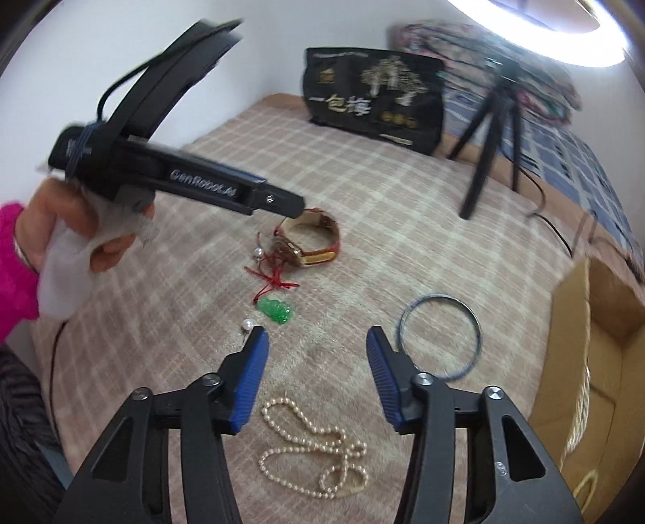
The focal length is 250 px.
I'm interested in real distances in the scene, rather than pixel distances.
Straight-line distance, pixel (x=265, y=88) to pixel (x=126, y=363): 596 mm.
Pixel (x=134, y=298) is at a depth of 207 mm.
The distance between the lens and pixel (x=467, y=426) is 61 mm.
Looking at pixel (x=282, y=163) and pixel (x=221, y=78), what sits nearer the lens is pixel (x=282, y=163).
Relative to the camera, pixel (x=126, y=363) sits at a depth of 169 mm.
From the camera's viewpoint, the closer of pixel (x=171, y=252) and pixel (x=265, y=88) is pixel (x=171, y=252).
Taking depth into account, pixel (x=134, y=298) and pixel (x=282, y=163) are 249 mm apart.
